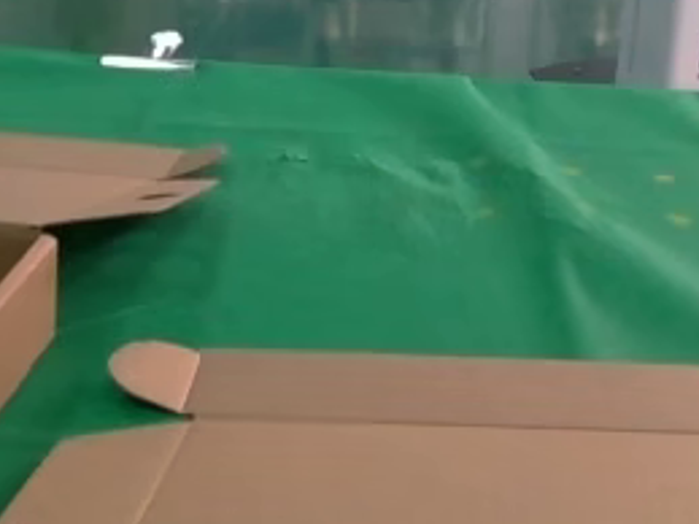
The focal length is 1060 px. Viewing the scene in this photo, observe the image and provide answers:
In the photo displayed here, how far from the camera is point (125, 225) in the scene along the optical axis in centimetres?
58.9

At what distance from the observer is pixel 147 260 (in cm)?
55.7

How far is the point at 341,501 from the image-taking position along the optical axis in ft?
1.273

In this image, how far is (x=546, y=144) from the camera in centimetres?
68.7

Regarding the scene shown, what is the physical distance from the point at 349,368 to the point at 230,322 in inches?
2.65

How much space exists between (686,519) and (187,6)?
306.2cm

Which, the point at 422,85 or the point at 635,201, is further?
the point at 422,85

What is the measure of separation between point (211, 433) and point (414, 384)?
8.9cm

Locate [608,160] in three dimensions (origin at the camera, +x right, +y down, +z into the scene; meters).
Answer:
(0.165, -0.065, 0.667)

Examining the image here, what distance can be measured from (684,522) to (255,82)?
1.617ft

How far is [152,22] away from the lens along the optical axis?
3.111m

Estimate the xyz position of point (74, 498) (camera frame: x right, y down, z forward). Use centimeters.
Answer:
(-9.8, 8.3, 38.9)

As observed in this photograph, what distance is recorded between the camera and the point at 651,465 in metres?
0.410

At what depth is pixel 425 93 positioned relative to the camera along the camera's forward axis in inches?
29.77

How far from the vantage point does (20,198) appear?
0.540 meters

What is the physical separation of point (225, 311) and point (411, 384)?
106 mm

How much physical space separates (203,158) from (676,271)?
0.943 feet

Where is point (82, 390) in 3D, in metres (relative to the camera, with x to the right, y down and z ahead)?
(-0.114, 0.054, 0.463)

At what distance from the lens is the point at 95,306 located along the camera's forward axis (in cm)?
52.0
